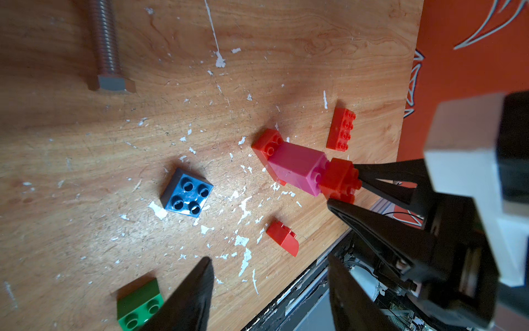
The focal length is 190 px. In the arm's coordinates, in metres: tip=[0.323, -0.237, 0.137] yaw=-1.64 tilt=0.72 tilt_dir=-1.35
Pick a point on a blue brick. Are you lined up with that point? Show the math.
Blue brick: at (188, 190)
Where the gripper would land if lowered vertically: (196, 196)
Offset right in the image: about -0.008 m
Offset up in the image: about 0.008 m
Image right, in the arm's axes = (cos(yaw), sin(yaw)) = (cos(-1.64), sin(-1.64)) = (-0.069, -0.998)
Image up, in the arm's axes = (-sin(yaw), cos(yaw)) = (0.998, -0.069)
Move = offset right * image right + offset up * image up = -0.008 * (-0.069, -0.998) + 0.008 * (0.998, -0.069) = (0.009, 0.007) m
Goal = tip + move = (0.323, -0.237) + (0.009, 0.007) = (0.332, -0.230) m
Length of the move = sqrt(0.009^2 + 0.007^2) = 0.011 m
Lined up (within 0.02 m)? 0.011 < 0.02, so yes
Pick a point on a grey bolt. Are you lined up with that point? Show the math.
Grey bolt: at (111, 79)
Where the gripper would land if lowered vertically: (196, 196)
Offset right in the image: about -0.044 m
Offset up in the image: about 0.088 m
Image right, in the arm's axes = (cos(yaw), sin(yaw)) = (cos(-1.64), sin(-1.64)) = (-0.069, -0.998)
Image up, in the arm's axes = (-sin(yaw), cos(yaw)) = (0.998, -0.069)
Move = offset right * image right + offset up * image up = -0.044 * (-0.069, -0.998) + 0.088 * (0.998, -0.069) = (0.091, 0.038) m
Goal = tip + move = (0.323, -0.237) + (0.091, 0.038) = (0.414, -0.199) m
Length of the move = sqrt(0.091^2 + 0.038^2) = 0.099 m
Lined up (within 0.02 m)? 0.099 >= 0.02, so no
